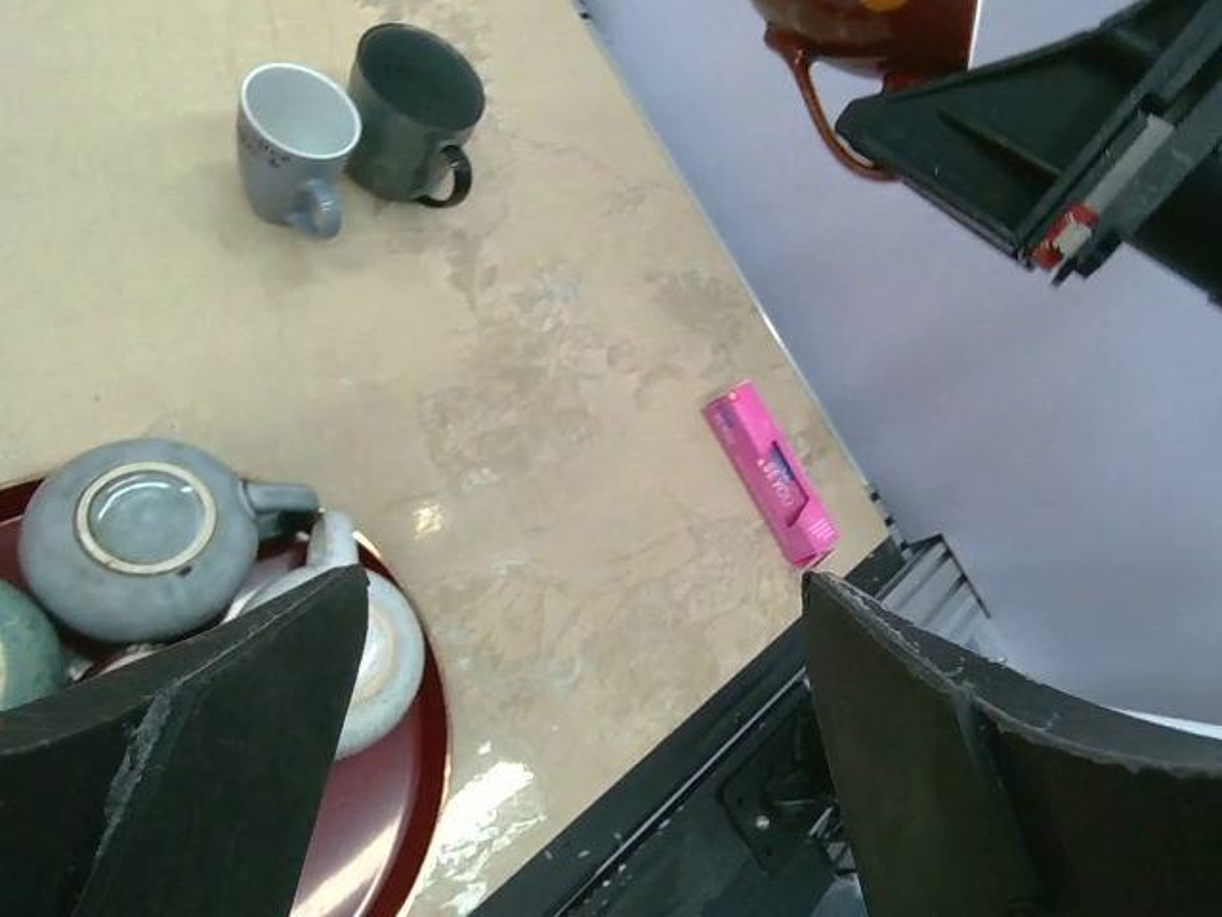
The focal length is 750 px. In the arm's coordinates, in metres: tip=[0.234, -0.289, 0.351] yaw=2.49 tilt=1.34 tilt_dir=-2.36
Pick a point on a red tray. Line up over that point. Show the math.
Red tray: at (384, 797)
Spot straight below the gripper: (300, 743)
Error right in the image ≈ 0.049 m
Error up in the image ≈ -0.027 m
Image right, in the arm's axes = (cos(yaw), sin(yaw)) = (cos(2.49), sin(2.49)) = (-0.795, 0.606)
Image up, in the arm's axes = (-sin(yaw), cos(yaw)) = (-0.606, -0.795)
Move = error right · image right + error up · image up = 0.049 · (-0.795, 0.606) + (-0.027) · (-0.606, -0.795) = (-0.023, 0.051) m
Goal = tip + move = (0.234, -0.289) + (-0.023, 0.051) = (0.211, -0.238) m
Length of the move = √((-0.023)² + 0.051²) = 0.056 m
Lined up before the move (within 0.02 m)? 0.056 ≥ 0.02, so no
